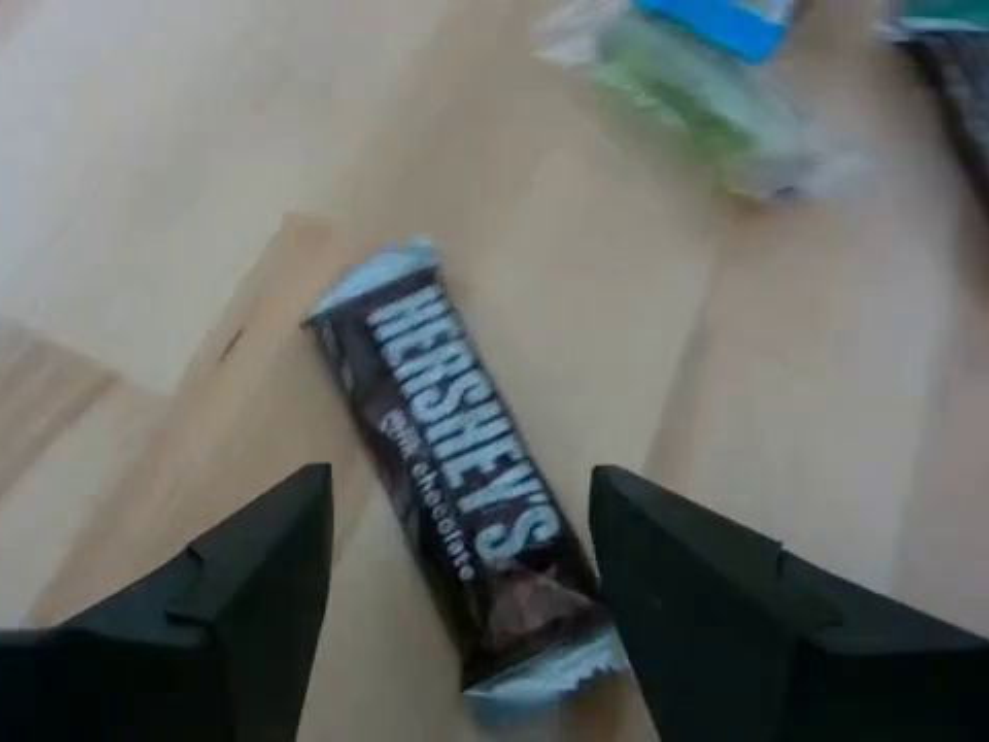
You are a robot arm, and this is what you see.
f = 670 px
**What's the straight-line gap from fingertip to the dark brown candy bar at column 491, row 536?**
Around 9 mm

